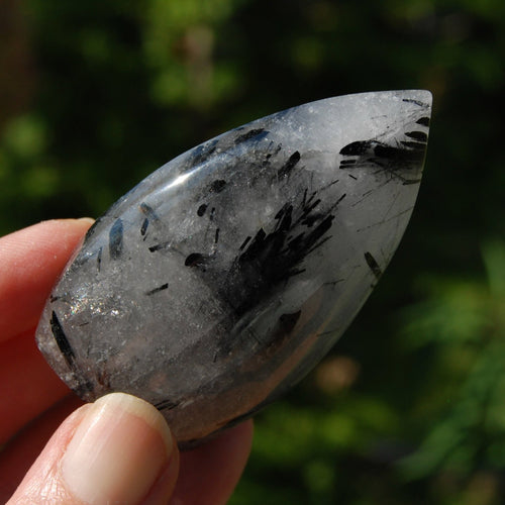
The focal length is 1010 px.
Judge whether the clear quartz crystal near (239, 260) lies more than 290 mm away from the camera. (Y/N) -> N
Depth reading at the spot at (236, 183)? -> approximately 128 mm
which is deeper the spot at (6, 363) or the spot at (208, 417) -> the spot at (6, 363)
